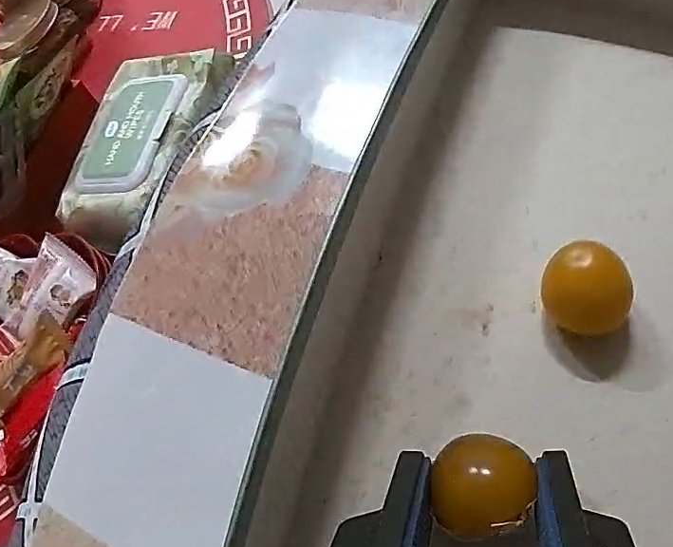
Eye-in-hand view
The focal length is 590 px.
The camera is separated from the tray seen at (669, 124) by 152 mm.
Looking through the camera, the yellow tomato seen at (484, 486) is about 104 mm away.
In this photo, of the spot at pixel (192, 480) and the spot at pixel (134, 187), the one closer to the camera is the spot at pixel (192, 480).
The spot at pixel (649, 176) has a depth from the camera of 147 mm.
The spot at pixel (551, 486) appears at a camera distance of 97 mm.
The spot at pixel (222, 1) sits 519 mm from the camera.
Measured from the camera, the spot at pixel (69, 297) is 362 mm away.
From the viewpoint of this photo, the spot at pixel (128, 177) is 369 mm away.
